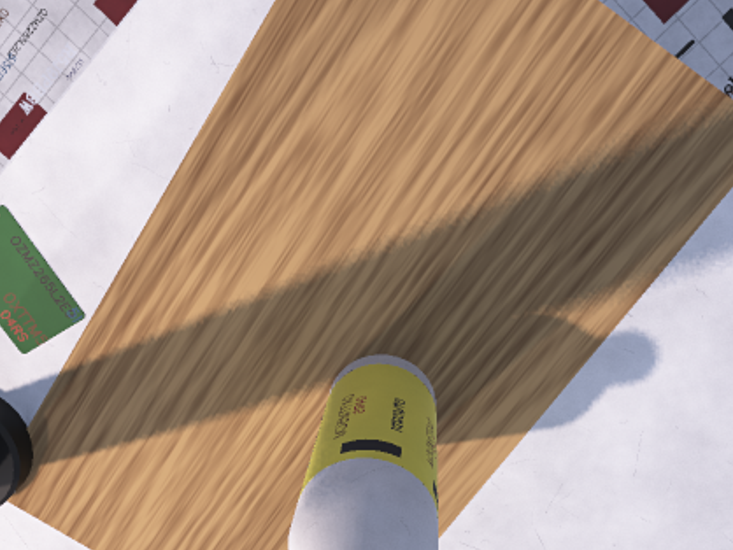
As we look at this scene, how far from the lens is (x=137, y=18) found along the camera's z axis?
0.436 metres

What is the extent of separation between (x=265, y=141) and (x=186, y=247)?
8.4 cm

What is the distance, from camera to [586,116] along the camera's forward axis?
0.430 m

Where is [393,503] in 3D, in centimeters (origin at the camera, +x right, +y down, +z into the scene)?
(1.2, 10.1, 33.2)

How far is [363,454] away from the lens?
36.0cm

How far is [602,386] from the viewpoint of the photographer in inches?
18.75

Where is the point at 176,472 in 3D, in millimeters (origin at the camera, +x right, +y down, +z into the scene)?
(-130, 135, 517)

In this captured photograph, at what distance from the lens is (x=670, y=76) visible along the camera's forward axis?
0.420 m

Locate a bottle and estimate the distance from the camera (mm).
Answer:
[367, 514], 326 mm

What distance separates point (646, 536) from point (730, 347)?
14.3 cm

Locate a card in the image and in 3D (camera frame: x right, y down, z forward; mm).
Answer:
[13,279], at (-225, 3, 486)

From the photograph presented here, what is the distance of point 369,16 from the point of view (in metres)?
0.424

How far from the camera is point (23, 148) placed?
462 mm

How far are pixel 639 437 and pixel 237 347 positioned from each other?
0.871 feet

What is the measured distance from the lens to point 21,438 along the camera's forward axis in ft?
1.669
